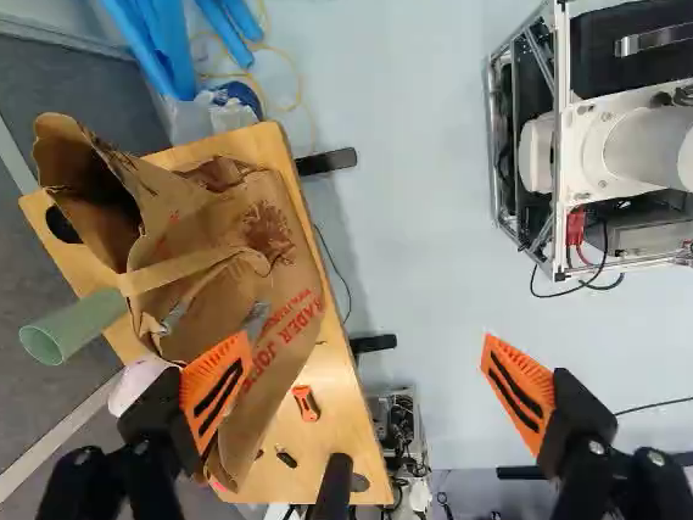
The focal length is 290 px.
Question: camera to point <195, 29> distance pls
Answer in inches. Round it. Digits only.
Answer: 43

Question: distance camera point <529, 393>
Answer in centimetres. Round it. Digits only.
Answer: 12

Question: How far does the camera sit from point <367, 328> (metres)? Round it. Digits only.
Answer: 1.45

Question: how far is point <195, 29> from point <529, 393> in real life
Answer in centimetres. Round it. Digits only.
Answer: 146

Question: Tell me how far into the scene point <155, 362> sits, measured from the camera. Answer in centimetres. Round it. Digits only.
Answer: 59

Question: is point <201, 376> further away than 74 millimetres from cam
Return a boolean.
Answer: True

